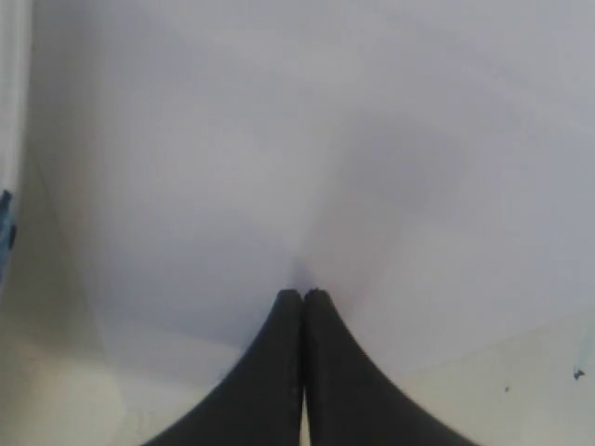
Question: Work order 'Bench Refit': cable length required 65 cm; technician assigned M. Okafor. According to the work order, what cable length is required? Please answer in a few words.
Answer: 65 cm

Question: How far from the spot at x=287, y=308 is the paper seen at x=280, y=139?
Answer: Around 4.5 cm

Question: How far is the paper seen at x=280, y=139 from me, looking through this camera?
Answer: Around 12.2 cm

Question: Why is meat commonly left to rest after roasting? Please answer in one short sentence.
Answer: Resting helps the meat to retain its juices when it is carved.

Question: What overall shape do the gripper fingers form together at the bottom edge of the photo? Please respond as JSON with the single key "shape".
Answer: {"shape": "triangle"}

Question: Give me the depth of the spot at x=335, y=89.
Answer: Around 12.3 cm

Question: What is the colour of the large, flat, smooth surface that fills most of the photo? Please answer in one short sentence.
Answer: The large flat surface is a pale greyish white.

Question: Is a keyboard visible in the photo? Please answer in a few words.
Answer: No, there is none.

